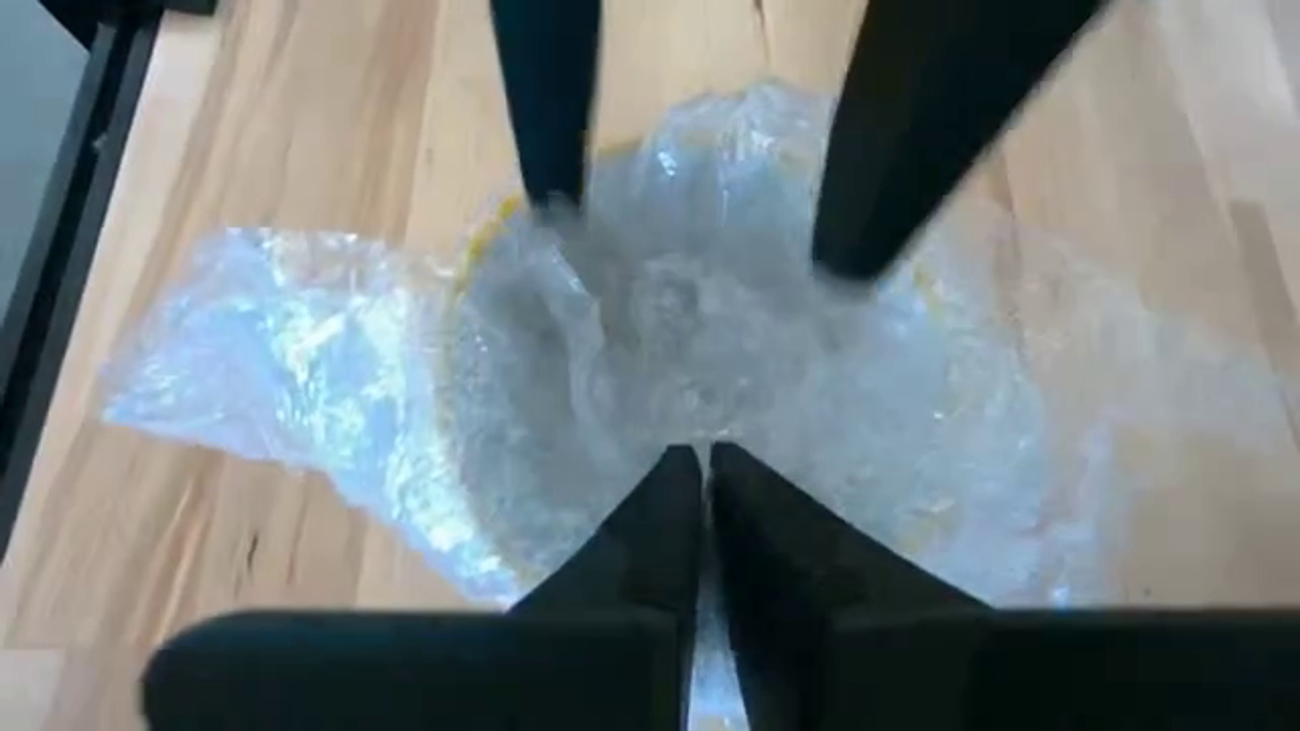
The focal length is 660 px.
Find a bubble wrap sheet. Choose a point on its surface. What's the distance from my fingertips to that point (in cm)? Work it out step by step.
Where the fingertips would meet: pixel (715, 480), depth ≈ 10.9 cm
Bubble wrap sheet: pixel (372, 378), depth ≈ 18.5 cm
Ahead = object depth − fingertip depth = 18.5 − 10.9 = 7.6 cm
Right of the fingertips ≈ -8.9 cm
Down from the fingertips ≈ -1.6 cm
Distance = √(ahead² + right² + down²) = √(7.6² + (-8.9)² + (-1.6)²) = 11.8 cm
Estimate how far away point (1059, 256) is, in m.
0.222
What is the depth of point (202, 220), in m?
0.203
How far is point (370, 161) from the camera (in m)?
0.212
